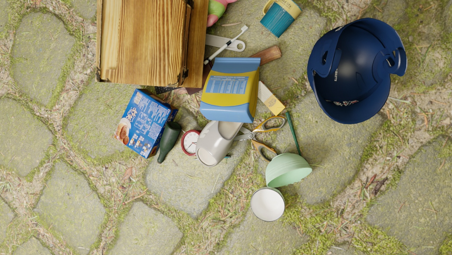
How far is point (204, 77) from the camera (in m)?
1.07
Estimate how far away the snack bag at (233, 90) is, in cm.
100.3
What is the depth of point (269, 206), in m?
1.06
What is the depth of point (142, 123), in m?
1.13
